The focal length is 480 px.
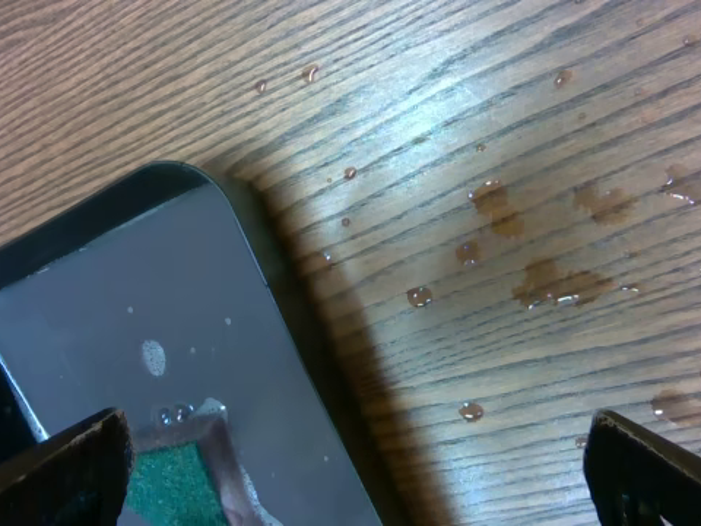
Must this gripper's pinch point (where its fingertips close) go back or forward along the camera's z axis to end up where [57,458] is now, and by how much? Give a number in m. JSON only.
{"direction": "back", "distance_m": 0.022}

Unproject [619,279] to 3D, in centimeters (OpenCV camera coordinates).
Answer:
(10.0, 0.6, 17.3)

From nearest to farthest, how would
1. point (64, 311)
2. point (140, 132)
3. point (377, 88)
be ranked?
point (377, 88)
point (140, 132)
point (64, 311)

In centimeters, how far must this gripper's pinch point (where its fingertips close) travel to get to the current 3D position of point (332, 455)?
13.1

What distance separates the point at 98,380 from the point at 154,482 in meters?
0.060

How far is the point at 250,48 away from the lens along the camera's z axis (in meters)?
0.186

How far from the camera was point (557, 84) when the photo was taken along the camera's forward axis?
164mm

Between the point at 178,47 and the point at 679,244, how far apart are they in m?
0.206

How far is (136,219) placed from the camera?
0.209 m

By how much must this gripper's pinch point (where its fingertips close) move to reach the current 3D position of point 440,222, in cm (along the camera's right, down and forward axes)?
(3.4, -5.0, 8.9)

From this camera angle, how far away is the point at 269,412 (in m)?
0.217

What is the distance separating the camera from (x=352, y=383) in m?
0.208

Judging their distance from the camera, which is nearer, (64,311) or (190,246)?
(190,246)

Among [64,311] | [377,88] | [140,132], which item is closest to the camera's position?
[377,88]

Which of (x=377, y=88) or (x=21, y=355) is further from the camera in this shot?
(x=21, y=355)

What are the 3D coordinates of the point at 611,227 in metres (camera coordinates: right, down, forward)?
(0.095, -0.013, 0.170)

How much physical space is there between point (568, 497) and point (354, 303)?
0.122 m

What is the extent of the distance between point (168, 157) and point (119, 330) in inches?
3.41

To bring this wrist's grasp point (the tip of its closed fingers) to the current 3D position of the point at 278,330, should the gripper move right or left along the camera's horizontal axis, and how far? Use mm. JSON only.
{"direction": "left", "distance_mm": 32}

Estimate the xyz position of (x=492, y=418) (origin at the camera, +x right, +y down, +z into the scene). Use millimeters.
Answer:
(60, 65, 197)

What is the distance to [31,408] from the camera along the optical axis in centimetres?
24.7

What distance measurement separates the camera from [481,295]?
0.187m

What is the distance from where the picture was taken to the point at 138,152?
0.679ft

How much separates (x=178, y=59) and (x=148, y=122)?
3.0 centimetres

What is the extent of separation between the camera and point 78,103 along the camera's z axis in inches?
8.19

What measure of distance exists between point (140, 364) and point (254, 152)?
11.6 cm

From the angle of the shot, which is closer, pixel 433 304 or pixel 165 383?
pixel 433 304
